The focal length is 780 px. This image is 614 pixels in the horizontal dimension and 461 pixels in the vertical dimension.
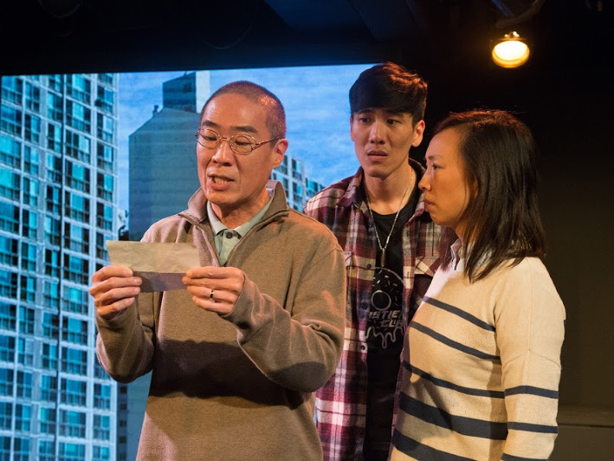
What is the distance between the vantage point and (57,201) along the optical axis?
4.74m

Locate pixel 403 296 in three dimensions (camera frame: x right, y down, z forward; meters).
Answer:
(0.33, 0.22, 2.63)

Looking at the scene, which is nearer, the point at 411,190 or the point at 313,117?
the point at 411,190

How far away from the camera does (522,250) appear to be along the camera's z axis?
1.83 meters

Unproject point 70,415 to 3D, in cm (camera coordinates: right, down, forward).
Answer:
(-139, 109, 462)

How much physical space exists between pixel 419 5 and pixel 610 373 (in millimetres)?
2308

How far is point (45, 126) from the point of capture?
4784 millimetres

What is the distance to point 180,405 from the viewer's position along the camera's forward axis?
5.92ft

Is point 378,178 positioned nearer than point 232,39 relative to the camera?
Yes

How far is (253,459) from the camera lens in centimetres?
176

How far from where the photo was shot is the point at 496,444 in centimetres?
177

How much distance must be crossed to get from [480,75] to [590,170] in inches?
33.1

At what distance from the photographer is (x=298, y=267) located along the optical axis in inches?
73.8

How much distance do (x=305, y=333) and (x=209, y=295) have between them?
261mm

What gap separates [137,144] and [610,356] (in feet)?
9.86

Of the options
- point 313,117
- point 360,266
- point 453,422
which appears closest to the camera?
point 453,422

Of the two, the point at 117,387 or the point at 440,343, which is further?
the point at 117,387

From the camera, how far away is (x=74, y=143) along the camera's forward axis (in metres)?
4.76

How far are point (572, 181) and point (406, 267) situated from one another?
2.22m

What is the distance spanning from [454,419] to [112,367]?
0.80 meters

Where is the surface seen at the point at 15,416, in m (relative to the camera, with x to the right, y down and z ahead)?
(-1.74, 1.11, 4.67)

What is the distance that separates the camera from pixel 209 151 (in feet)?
6.32

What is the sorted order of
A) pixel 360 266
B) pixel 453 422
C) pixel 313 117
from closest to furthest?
pixel 453 422 < pixel 360 266 < pixel 313 117
